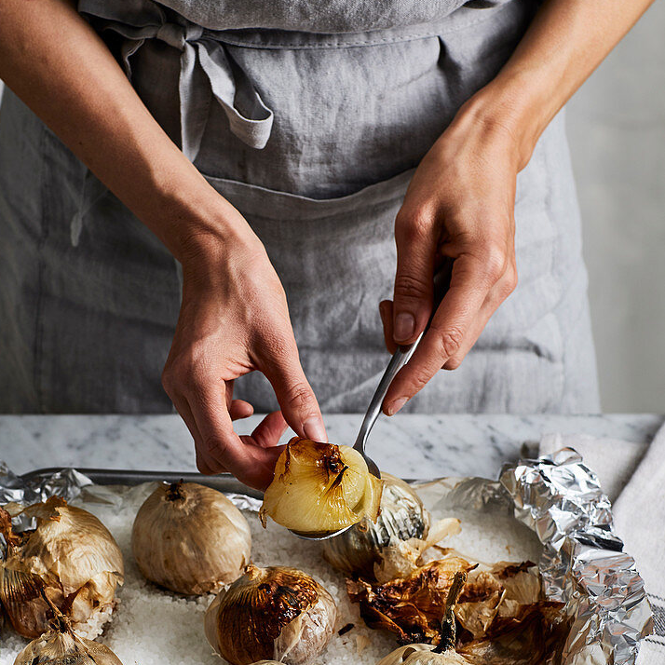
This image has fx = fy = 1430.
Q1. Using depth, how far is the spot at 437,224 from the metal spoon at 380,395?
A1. 12.1 cm

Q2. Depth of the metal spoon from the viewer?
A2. 94.4 cm

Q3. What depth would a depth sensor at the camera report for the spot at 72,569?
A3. 90.9 cm

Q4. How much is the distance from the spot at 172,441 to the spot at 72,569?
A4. 23.5 cm

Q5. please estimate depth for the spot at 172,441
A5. 112.2 cm

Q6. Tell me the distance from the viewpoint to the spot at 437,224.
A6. 95.2 cm

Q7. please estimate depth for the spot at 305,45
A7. 101.7 cm

